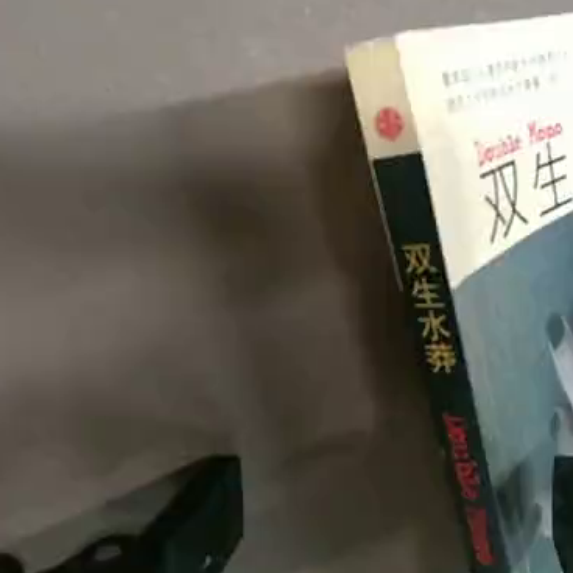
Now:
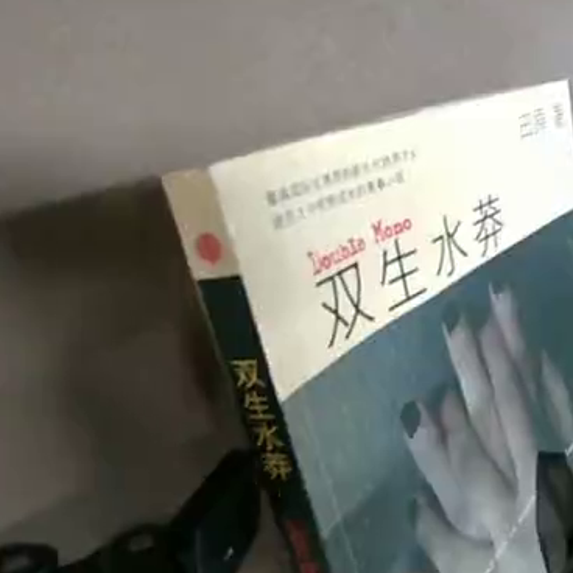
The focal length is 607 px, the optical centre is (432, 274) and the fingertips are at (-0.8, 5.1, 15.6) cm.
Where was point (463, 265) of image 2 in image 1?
out of view
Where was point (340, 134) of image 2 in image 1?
[502, 25]
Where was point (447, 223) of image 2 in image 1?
out of view
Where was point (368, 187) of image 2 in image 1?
[525, 84]
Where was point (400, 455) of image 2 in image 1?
[546, 366]
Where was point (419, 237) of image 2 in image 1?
[568, 144]
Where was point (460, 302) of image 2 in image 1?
out of view
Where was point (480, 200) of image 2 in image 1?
out of view
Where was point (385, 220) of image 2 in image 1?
[539, 121]
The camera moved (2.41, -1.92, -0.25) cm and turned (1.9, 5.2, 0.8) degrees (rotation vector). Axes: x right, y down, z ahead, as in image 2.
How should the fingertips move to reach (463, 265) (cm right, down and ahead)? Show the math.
In image 1: out of view, so can't triangulate
Estimated depth ≈ 18.2 cm
Right of the camera = (x - centre x) * depth / focal length = (463 - 432) * 18.2 / 607 = 0.9 cm
Down from the camera = (y - centre y) * depth / focal length = (265 - 274) * 18.2 / 607 = -0.3 cm
From the fingertips = (right, down, depth) - fingertips = (0.9, -0.3, 18.2) - (-0.8, 5.1, 15.6) = (1.7, -5.4, 2.6) cm
Between the fingers? no
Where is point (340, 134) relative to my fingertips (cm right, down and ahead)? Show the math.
In image 1: (502, 25)
Lens distortion: small
Corrected for the turn = (502, 25) rotated by (-1.9, -5.2, -0.8) degrees = (443, 49)
Disparity in x = 443 - 340 = 103 px
Pixels from centre = 443 - 432 = 11 px
Depth = (focal length * move right - pixels from centre * move ahead) / disparity = (607 * 2.41 - 11 * (-0.25)) / 103 = (1462.87 - (-2.75)) / 103 = 1465.62 / 103 = 14.2 cm
Right of the camera = (x - centre x) * depth / focal length = (340 - 432) * 14.2 / 607 = -2.2 cm
Down from the camera = (y - centre y) * depth / focal length = (134 - 274) * 14.2 / 607 = -3.3 cm
From the fingertips = (right, down, depth) - fingertips = (-2.2, -3.3, 14.2) - (-0.8, 5.1, 15.6) = (-1.4, -8.4, -1.4) cm
Between the fingers? no
